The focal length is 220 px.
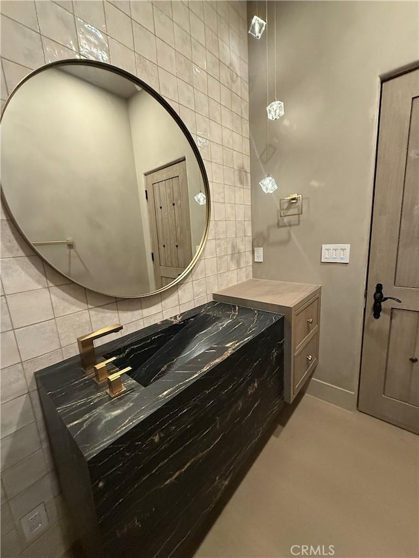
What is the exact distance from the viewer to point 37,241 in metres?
0.80

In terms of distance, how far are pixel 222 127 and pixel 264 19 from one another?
2.77 feet

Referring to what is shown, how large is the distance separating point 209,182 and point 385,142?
101 centimetres

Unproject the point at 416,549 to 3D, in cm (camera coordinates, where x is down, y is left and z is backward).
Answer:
(113, -86, -94)

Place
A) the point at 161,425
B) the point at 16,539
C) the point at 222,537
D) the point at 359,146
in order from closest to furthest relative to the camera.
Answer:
the point at 161,425 → the point at 16,539 → the point at 222,537 → the point at 359,146

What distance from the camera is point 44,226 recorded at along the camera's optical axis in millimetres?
810

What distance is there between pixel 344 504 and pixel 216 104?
233 cm

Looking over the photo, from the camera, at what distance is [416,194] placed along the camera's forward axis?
1.21 meters

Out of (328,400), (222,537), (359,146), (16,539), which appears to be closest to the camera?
(16,539)

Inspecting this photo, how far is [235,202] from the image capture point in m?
1.64

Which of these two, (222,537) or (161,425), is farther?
(222,537)

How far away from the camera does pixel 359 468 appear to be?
125cm

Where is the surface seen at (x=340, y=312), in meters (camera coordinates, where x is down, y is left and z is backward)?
(0.23, -0.90, -1.54)

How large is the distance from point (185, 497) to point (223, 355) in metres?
0.48

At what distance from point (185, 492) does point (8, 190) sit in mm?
1163

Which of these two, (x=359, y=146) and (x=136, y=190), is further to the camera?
(x=359, y=146)

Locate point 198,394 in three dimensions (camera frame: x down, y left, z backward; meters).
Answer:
(0.39, 0.04, -0.75)

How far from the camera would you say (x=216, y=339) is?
1.04 metres

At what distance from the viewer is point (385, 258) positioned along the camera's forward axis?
1.34 m

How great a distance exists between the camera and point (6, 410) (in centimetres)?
78

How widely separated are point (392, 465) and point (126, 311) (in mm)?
1694

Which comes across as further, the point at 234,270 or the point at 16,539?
the point at 234,270

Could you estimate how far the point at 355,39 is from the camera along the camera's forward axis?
4.05 ft
